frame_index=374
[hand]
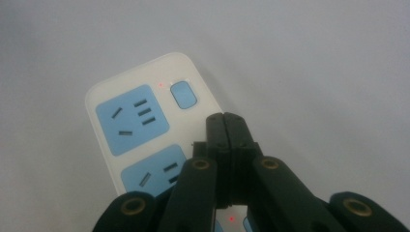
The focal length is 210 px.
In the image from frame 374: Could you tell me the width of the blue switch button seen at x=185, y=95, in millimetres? 12 millimeters
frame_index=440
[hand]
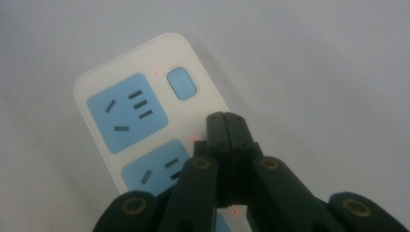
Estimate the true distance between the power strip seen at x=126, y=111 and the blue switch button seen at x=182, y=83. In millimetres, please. 34 millimeters
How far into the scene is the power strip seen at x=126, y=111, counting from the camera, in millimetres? 113 millimeters
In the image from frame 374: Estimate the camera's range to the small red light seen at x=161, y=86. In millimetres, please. 129 millimeters
